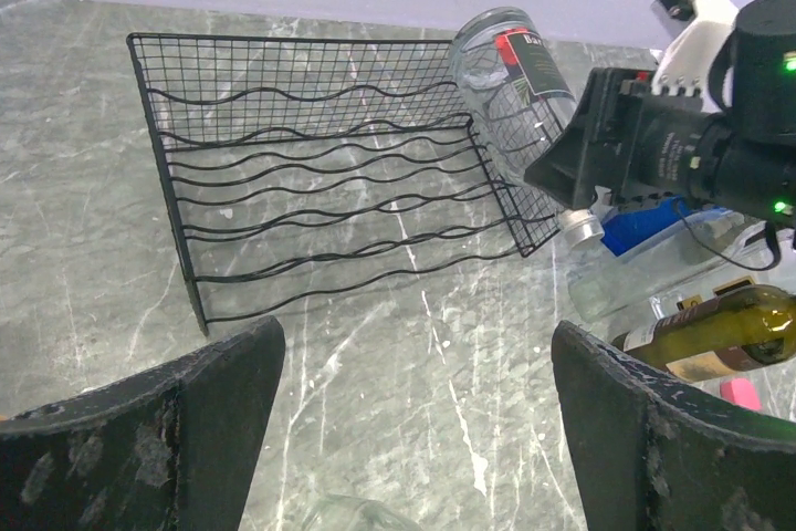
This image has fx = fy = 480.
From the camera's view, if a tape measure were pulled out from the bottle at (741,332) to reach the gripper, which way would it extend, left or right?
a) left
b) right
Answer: a
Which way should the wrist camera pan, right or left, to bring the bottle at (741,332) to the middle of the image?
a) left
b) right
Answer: b
